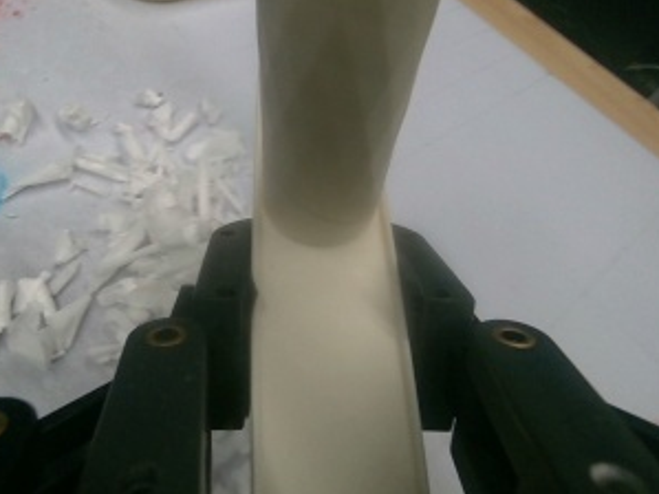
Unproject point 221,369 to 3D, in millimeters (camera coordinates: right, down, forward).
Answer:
(-18, 20, 77)

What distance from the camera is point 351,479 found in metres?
0.069

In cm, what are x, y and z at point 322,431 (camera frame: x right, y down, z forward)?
(-0.1, 2.8, 7.2)

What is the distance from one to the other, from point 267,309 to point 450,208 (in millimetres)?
212

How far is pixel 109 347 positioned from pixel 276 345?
0.132 m

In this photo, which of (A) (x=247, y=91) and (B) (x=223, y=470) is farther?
(A) (x=247, y=91)

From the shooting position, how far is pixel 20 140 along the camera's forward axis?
218mm

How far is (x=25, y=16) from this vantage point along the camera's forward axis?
0.261 m

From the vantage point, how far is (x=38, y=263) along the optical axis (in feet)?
0.628

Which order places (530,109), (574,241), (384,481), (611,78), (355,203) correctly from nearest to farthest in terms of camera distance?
(384,481) → (355,203) → (574,241) → (530,109) → (611,78)

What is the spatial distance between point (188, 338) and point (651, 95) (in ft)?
5.658

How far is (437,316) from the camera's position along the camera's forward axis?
8.0 cm

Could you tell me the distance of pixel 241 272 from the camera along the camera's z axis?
86mm

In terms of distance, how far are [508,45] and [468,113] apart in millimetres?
101

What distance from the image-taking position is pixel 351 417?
2.90 inches

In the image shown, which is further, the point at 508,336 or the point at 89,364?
the point at 89,364

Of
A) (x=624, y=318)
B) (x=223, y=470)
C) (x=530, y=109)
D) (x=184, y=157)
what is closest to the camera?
(x=223, y=470)

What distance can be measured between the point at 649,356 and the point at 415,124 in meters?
0.178

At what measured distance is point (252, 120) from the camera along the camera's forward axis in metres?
0.269

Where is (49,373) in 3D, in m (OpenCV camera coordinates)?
(-0.107, 0.049, 0.172)

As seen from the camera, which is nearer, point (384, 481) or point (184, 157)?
point (384, 481)

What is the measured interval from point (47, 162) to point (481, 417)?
22.4 centimetres

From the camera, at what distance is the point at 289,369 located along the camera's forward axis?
0.078 m
